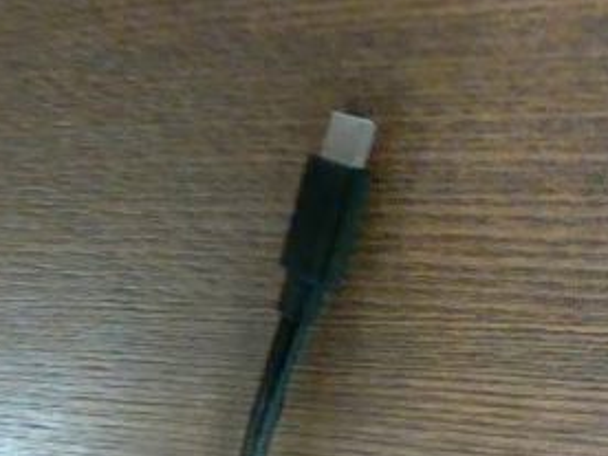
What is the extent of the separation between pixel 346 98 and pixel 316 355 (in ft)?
0.145

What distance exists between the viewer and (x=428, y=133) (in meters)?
0.113

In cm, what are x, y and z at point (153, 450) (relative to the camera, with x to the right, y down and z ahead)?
(-3.1, 4.5, 14.1)

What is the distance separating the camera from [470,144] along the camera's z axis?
111mm

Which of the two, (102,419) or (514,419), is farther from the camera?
(102,419)

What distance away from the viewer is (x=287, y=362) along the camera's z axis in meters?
0.118

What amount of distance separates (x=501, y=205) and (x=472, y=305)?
0.016 meters

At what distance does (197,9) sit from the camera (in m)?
0.122

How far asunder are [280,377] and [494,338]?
0.035m

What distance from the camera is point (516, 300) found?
112mm

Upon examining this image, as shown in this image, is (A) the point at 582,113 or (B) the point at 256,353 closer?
(A) the point at 582,113

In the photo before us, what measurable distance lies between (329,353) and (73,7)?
7.7 centimetres

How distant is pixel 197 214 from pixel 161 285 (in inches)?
0.63

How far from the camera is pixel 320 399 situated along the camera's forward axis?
4.97 inches

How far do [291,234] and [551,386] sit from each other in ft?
0.155

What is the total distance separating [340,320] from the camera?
12.3 cm

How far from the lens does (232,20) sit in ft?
0.395

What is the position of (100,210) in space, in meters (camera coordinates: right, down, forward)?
(-0.039, -0.003, 0.135)

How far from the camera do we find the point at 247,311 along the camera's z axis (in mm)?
128

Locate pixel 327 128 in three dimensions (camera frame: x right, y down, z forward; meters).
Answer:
(0.004, -0.016, 0.118)

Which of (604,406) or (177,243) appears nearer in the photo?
(604,406)
